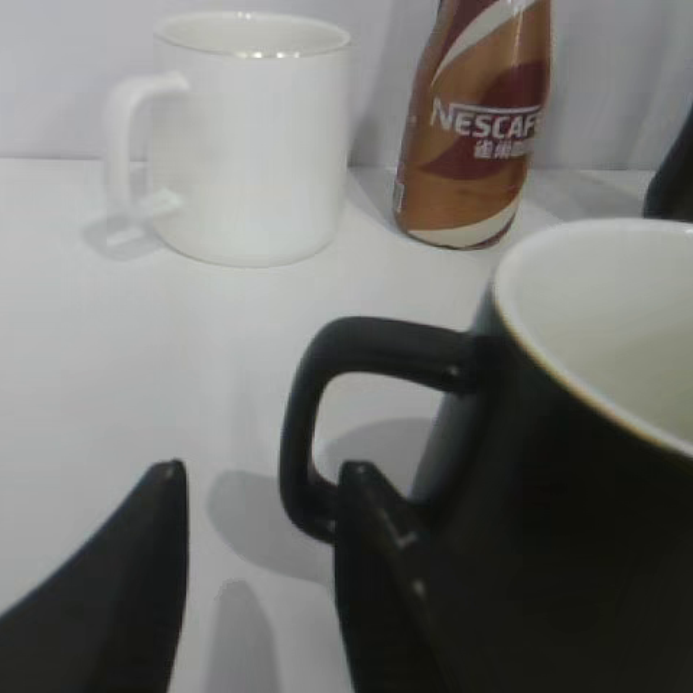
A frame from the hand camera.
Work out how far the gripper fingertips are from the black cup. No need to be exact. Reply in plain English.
Measured at the fingertips, my distance to the black cup is 0.05m.
